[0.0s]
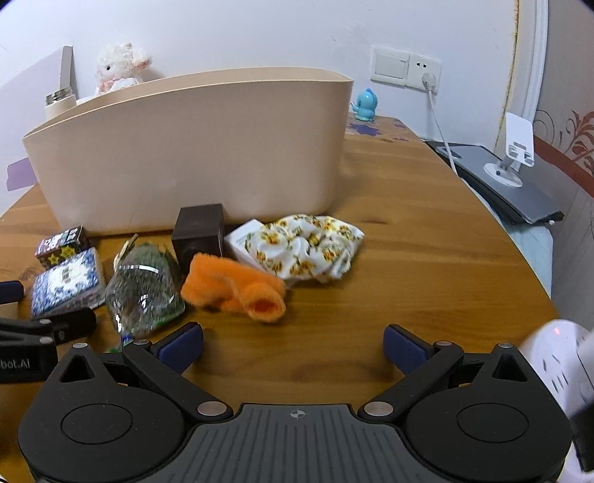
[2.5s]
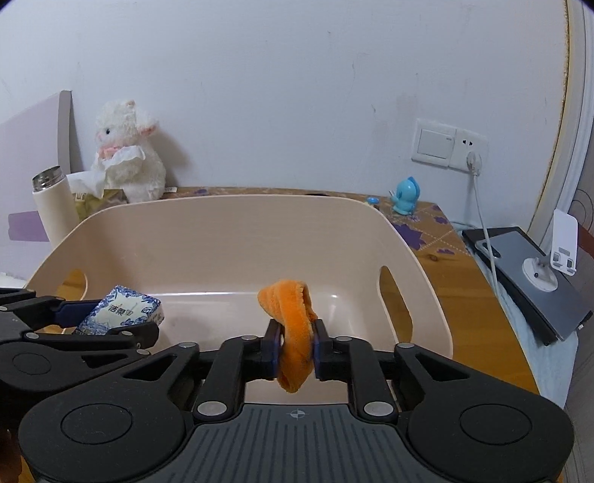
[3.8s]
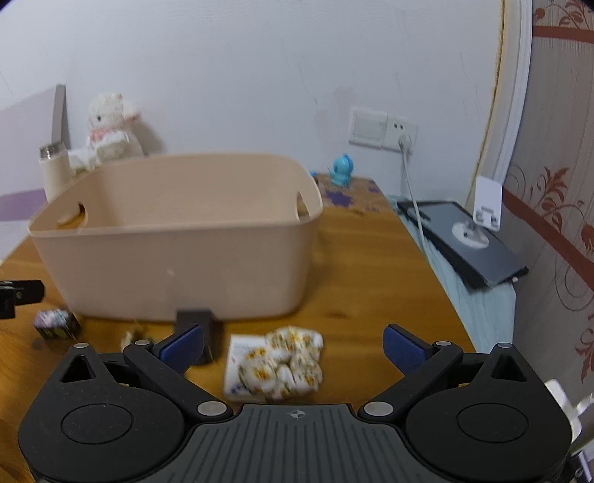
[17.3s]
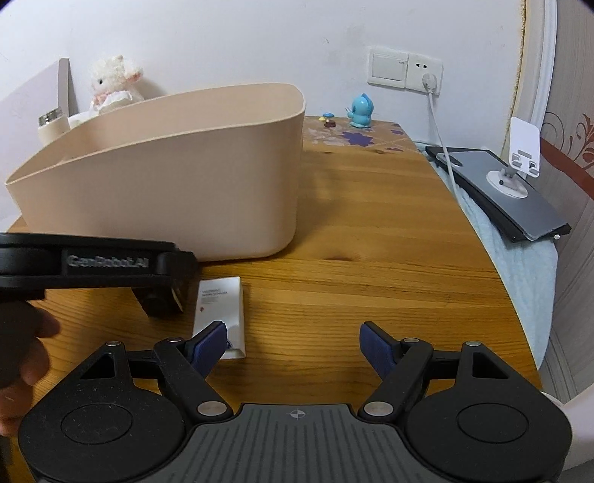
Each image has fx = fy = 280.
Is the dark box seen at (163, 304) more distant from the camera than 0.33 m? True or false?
false
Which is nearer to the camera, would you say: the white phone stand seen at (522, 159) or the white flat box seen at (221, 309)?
the white flat box
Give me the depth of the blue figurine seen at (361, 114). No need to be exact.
0.51 m
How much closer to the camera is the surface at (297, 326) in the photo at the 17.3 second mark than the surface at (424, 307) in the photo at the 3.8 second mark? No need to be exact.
0.13 m
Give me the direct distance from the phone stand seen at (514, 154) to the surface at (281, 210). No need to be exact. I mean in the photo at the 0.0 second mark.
0.48 m
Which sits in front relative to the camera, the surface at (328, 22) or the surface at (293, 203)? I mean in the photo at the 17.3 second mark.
the surface at (293, 203)
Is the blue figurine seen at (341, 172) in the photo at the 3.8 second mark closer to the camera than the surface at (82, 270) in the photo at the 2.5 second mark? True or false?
false
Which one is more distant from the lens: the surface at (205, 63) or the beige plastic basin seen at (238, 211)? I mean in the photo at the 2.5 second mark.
the surface at (205, 63)
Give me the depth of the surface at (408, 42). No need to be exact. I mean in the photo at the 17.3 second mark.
0.46 m
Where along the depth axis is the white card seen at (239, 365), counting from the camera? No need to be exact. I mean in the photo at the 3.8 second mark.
0.21 m
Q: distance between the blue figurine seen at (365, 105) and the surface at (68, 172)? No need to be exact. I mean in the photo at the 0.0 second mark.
0.53 m
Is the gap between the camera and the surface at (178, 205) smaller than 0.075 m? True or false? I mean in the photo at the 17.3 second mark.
false
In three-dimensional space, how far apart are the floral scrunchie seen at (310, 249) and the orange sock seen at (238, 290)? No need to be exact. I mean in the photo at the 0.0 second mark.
0.05 m
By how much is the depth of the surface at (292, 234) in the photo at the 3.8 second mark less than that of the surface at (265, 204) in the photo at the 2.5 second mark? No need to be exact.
0.05 m
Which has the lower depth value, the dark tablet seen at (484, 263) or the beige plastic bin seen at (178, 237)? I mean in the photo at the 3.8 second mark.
the beige plastic bin
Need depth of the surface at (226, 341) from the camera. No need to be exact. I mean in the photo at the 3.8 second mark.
0.25 m
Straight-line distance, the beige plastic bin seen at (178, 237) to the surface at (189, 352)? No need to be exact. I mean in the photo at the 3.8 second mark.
0.10 m
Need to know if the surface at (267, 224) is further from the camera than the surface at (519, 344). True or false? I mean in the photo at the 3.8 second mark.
false
